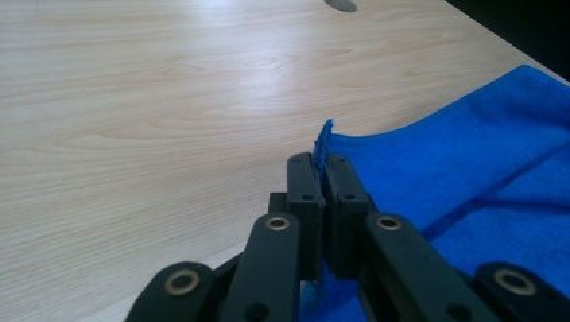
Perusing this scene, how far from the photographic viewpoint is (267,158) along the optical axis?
8.02 inches

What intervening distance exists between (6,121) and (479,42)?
0.545 metres

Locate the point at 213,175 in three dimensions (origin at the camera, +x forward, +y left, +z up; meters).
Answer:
(0.185, 0.045, -0.009)

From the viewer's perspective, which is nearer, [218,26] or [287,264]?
[287,264]

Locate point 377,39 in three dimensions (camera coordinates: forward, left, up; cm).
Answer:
(35.8, -11.4, 14.9)

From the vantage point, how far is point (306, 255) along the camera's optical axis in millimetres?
80

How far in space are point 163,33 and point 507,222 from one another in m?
0.318

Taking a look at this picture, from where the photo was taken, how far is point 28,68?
205 millimetres

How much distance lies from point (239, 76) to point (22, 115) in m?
0.150

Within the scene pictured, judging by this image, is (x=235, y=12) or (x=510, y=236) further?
(x=235, y=12)

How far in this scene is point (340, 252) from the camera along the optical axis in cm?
7.8

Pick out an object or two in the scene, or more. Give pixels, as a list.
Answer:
- grommet (340, 4)

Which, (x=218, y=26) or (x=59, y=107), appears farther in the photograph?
(x=218, y=26)

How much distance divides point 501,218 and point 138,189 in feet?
0.792

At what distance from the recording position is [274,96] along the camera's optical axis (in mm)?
246

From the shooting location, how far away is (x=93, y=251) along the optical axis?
0.143 metres

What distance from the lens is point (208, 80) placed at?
9.45 inches

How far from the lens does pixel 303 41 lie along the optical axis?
314 mm
